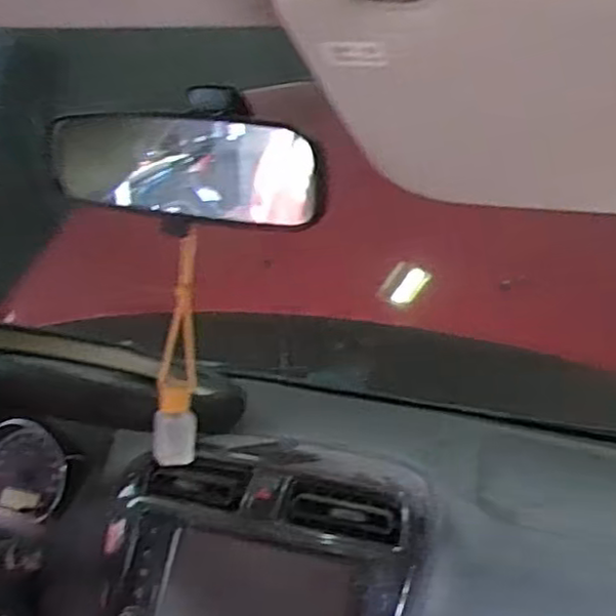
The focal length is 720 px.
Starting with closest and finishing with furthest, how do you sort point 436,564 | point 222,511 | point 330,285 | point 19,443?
point 436,564 < point 222,511 < point 19,443 < point 330,285

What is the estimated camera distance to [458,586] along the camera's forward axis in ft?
1.95

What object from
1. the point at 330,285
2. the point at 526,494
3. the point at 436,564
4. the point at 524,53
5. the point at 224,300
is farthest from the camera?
the point at 330,285

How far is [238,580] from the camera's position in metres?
0.60

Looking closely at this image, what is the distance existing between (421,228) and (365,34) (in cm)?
114.5

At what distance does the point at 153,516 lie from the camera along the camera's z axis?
0.65 meters

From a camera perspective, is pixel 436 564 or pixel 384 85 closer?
pixel 384 85

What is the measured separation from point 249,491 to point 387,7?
44.6 cm

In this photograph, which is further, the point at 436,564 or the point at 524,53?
the point at 436,564

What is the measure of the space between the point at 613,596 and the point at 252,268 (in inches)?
27.86

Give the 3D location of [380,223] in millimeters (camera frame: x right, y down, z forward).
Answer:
(139, -160, 1400)

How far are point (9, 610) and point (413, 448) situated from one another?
0.43m

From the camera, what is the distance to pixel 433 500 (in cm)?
63.9

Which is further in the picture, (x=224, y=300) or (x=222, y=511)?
(x=224, y=300)

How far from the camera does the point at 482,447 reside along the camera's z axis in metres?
0.80

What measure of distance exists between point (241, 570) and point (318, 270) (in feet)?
2.57

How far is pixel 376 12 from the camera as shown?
0.31 meters

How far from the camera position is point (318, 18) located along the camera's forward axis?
1.070ft

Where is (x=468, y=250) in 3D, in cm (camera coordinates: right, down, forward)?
(29.9, -10.6, 135.9)

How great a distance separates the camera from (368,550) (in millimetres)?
593

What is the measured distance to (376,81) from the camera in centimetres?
34.7

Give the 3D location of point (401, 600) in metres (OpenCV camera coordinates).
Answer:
(0.075, 0.236, 0.572)

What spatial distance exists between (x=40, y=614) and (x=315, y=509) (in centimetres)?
31.1
